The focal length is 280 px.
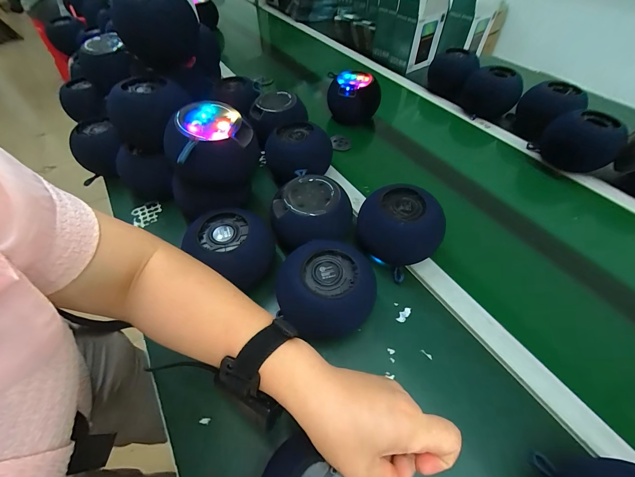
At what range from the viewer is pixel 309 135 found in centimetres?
59.9

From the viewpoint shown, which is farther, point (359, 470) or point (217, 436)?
point (217, 436)

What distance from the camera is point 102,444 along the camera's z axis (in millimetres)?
300

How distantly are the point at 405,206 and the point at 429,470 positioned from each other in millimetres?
313

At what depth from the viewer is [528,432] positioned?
0.324m

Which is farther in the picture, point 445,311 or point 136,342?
point 136,342

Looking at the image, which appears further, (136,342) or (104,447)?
(136,342)

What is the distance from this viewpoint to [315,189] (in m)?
0.447

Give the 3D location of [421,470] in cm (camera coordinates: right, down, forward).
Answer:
(7.4, 16.4, 19.8)

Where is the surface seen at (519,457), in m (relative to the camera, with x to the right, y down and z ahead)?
(0.226, 0.245, 0.312)

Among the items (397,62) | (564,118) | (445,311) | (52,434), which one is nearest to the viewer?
(52,434)

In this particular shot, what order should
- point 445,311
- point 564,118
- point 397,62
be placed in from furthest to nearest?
point 397,62
point 564,118
point 445,311

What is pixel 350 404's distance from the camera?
0.650 feet

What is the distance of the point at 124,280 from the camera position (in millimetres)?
239

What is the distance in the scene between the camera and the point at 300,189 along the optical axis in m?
0.451

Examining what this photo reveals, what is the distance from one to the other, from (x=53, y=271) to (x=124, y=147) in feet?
1.358

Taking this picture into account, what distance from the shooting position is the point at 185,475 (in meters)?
0.306

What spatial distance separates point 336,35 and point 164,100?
2.992ft

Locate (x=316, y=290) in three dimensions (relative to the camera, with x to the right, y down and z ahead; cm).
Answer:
(-0.2, 6.3, 34.0)

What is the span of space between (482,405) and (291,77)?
3.888ft

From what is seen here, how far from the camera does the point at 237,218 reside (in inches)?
16.31

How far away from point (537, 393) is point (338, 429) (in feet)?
1.012

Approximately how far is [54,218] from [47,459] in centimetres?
15.5
